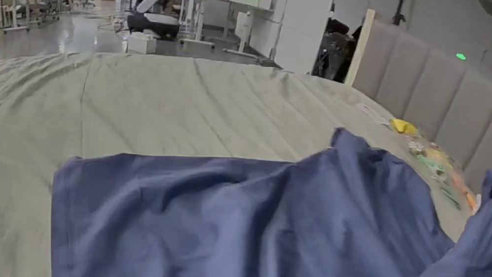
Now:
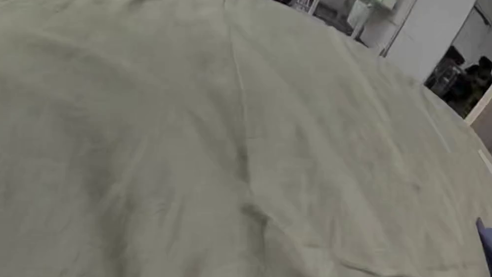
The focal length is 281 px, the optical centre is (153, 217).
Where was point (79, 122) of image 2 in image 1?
out of view
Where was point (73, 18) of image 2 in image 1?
out of view
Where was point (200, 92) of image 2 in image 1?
[54, 166]
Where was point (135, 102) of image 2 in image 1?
[16, 185]
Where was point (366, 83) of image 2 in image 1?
[207, 102]
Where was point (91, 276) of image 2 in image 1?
[3, 273]
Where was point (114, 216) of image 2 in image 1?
[10, 246]
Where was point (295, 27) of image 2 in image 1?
[147, 76]
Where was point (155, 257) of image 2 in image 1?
[31, 259]
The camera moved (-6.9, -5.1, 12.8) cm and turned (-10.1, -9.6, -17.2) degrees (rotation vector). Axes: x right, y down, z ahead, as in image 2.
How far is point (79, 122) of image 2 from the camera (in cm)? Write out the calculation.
Match in image 1: out of view, so can't triangulate
Depth ≈ 16.0 cm
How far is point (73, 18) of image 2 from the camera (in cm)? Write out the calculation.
Match in image 1: out of view, so can't triangulate
Depth ≈ 25.0 cm
